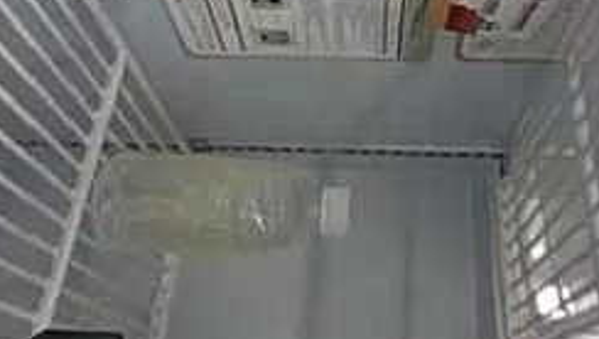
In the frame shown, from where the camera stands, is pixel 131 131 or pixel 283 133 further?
pixel 283 133

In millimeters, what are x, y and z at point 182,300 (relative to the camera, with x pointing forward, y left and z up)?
(458, 98, -111)

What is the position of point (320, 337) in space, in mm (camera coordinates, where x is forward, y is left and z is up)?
(436, -17, -137)

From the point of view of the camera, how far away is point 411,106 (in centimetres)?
39.8

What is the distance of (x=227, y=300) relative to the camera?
0.456m

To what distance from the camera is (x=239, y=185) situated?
0.315 metres

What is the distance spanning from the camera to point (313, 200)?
321 millimetres

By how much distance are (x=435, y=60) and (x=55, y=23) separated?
0.758 ft

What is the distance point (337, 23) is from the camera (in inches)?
12.69

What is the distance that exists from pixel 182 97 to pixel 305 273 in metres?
0.179

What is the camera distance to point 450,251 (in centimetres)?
45.5

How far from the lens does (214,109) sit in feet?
1.406

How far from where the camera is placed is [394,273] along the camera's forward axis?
45.2 cm

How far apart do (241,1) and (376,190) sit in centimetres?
23.1

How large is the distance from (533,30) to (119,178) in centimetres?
26.1

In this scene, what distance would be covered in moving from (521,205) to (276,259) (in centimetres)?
20.7

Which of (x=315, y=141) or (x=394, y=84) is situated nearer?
(x=394, y=84)

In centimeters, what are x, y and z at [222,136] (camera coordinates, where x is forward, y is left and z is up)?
(46.7, 6.6, 2.9)

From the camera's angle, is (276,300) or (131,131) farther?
(276,300)

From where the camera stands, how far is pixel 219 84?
0.396 meters

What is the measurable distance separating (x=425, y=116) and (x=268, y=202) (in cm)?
16.2
